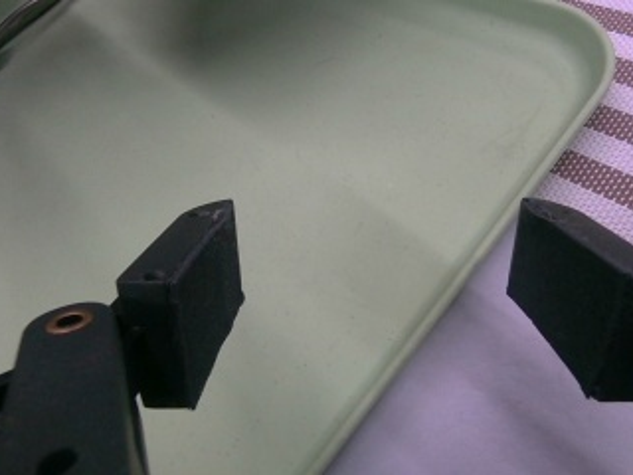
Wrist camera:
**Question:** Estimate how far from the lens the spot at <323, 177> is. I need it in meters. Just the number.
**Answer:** 0.166

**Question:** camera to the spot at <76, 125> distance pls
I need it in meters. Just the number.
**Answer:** 0.235

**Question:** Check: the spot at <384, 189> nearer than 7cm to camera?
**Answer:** no

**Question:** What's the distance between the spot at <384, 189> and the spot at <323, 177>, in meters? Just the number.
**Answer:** 0.025

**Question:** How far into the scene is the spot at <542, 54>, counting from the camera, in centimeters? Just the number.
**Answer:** 15.8

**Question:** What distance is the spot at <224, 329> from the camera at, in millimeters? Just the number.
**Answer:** 93

